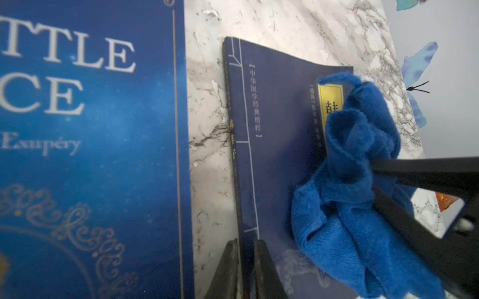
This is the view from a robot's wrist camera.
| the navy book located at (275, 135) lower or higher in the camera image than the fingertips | higher |
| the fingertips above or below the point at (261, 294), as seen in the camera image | above |
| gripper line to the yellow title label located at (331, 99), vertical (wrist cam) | 6 cm up |
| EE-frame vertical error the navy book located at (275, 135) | 5 cm up |
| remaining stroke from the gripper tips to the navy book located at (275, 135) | 4 cm |
